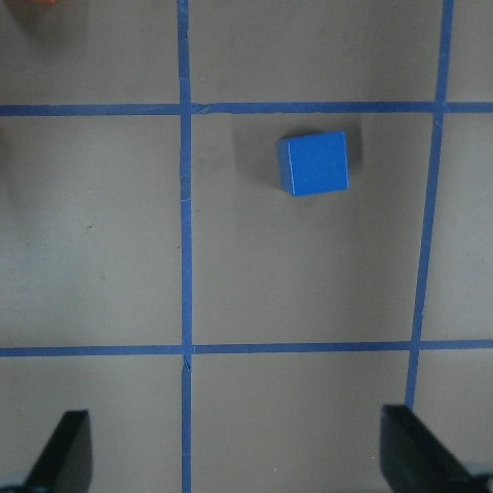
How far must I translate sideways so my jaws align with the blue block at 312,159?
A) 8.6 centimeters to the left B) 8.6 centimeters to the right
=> B)
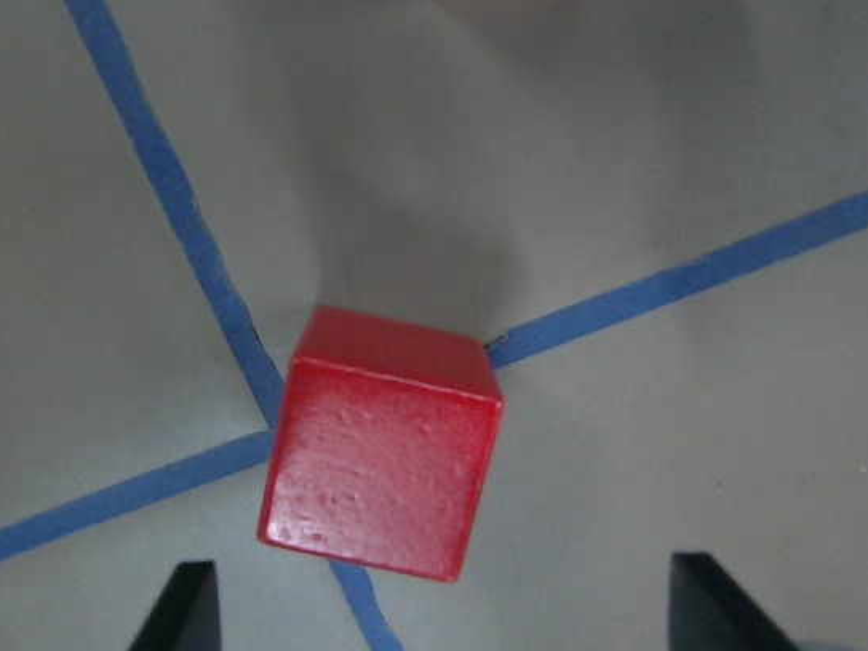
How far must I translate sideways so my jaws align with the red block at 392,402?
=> 1.0 centimeters to the left
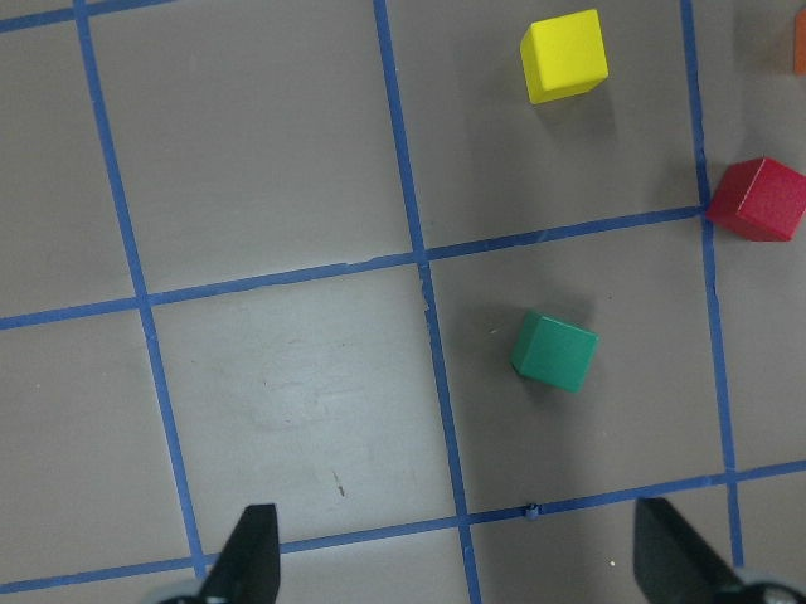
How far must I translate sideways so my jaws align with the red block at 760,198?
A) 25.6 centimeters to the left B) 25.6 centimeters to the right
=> B)
